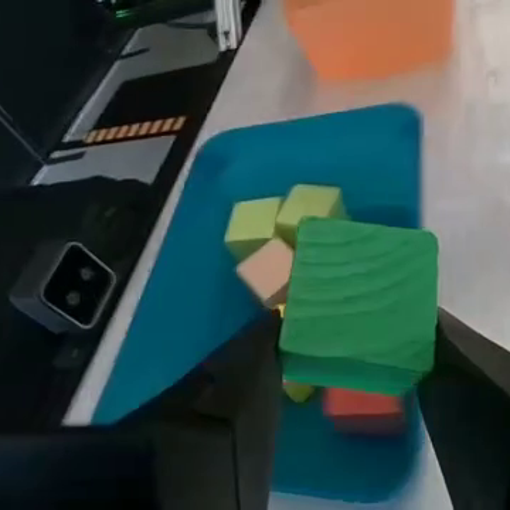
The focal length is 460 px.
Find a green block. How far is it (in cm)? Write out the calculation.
Position in the image: (359, 327)
Opposite edges: (352, 388), (372, 225)
Size in pixels = sqrt((372 - 352)**2 + (388 - 225)**2) = 164 px
Actual size ~ 3.4 cm
Depth = focal length * actual size / size in pixels = 460 * 3.4 / 164 = 9.5 cm
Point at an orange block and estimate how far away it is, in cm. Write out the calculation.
Position in the image: (364, 37)
Opposite edges: (298, 40), (452, 40)
Size in pixels = 452 - 298 = 154 px
Actual size ~ 11.5 cm
Depth = focal length * actual size / size in pixels = 460 * 11.5 / 154 = 34.4 cm
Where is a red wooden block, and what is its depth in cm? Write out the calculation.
Position in the image: (364, 412)
Opposite edges: (325, 407), (403, 418)
Size in pixels = sqrt((403 - 325)**2 + (418 - 407)**2) = 79 px
Actual size ~ 3.2 cm
Depth = focal length * actual size / size in pixels = 460 * 3.2 / 79 = 18.6 cm
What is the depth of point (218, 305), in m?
0.270
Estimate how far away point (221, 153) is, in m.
0.280
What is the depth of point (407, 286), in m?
0.092
